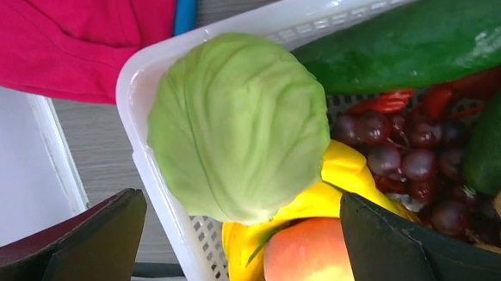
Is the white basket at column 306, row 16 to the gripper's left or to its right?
right
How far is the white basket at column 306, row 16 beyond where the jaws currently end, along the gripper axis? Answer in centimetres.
roughly 8.7 centimetres
